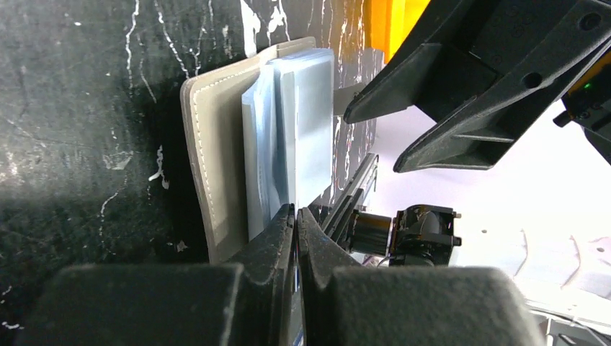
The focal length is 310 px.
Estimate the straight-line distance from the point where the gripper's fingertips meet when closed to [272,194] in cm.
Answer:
2.6

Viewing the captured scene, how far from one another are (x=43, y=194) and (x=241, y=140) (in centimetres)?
7.6

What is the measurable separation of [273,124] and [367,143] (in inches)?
17.60

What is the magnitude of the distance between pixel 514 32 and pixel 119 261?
227 mm

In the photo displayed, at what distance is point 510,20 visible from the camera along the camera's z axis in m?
0.180

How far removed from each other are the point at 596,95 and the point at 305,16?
0.226 m

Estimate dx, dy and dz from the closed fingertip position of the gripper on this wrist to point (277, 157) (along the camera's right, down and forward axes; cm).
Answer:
(-1.0, -2.8, 2.4)

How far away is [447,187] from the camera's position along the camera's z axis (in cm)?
69.2

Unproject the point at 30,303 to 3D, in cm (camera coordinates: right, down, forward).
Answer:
(-6.6, 3.1, 7.6)

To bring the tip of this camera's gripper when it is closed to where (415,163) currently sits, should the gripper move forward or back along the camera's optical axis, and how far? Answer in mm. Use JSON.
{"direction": "forward", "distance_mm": 27}

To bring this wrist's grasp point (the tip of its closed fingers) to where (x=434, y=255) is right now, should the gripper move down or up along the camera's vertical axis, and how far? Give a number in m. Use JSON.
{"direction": "down", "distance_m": 0.085}

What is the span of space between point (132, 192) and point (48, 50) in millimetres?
45

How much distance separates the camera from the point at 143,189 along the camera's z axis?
0.104 meters

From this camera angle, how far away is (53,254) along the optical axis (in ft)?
0.261

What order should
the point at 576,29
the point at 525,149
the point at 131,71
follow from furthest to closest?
the point at 525,149 → the point at 576,29 → the point at 131,71

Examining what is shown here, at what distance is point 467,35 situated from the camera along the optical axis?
196 mm

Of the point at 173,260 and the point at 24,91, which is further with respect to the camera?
the point at 173,260

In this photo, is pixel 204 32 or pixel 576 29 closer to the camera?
pixel 204 32

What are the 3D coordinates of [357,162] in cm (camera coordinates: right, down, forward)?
(9.1, -2.1, 49.8)

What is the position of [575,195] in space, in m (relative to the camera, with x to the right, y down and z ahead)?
(0.541, 0.039, 0.604)

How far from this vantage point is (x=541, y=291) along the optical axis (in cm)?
38.4

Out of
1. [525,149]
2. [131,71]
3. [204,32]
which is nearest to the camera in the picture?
[131,71]

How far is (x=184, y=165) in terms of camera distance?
0.122 meters

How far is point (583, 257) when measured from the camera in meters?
0.357

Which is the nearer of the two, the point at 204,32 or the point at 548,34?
the point at 204,32

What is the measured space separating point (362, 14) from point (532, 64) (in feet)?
0.878

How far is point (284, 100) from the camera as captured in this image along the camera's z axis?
16.0 centimetres
